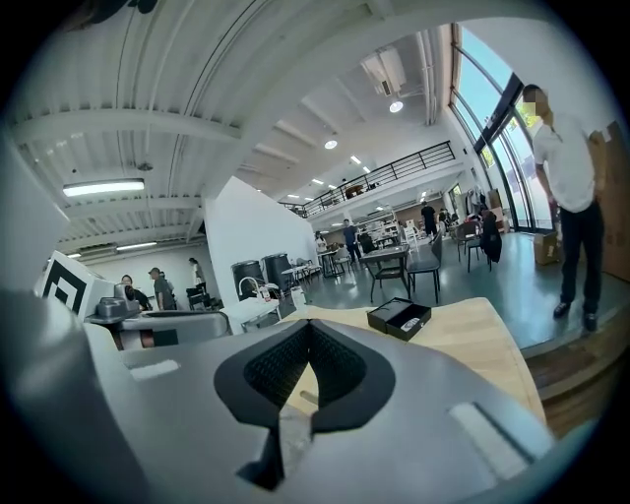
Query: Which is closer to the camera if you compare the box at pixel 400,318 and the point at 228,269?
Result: the box at pixel 400,318
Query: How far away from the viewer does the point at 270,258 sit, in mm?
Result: approximately 3459 millimetres
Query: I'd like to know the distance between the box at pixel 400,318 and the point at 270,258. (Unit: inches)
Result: approximately 124.2 inches
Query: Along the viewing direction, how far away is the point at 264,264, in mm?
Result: approximately 3592 millimetres
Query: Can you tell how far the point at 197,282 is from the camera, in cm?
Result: approximately 367.7 centimetres
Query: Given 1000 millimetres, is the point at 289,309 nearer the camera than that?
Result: no
